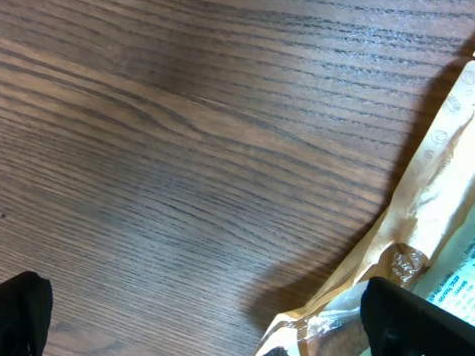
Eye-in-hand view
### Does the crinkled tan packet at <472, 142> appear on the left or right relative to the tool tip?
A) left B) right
B

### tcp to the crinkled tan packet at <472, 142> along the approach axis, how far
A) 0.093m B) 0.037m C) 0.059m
C

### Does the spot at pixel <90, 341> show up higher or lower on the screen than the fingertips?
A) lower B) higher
A

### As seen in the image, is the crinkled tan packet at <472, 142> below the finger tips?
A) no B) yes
A

